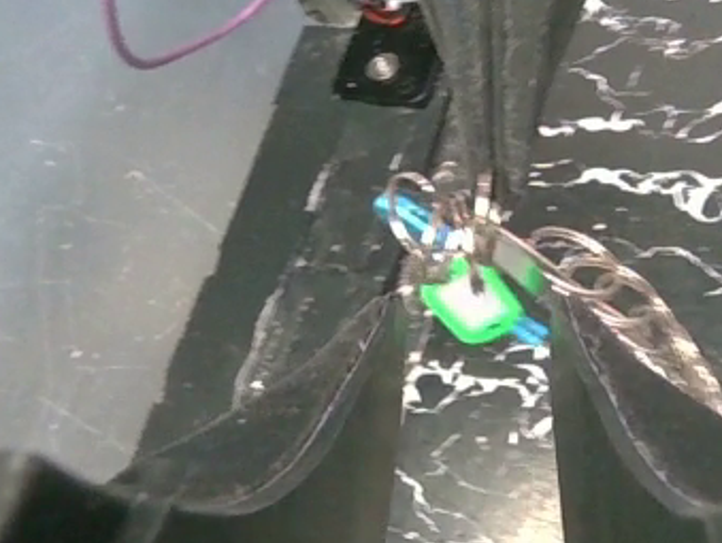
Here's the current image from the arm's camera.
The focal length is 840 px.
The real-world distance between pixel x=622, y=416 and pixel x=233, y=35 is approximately 57.1 cm.
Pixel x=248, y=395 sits 49.8 cm from the camera.
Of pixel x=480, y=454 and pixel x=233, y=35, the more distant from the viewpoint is pixel x=233, y=35.
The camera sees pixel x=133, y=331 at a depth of 55.1 cm.
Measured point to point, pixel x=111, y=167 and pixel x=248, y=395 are 21.5 cm apart.
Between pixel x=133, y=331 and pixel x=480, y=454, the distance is 24.3 cm.
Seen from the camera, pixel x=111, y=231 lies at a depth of 59.1 cm.
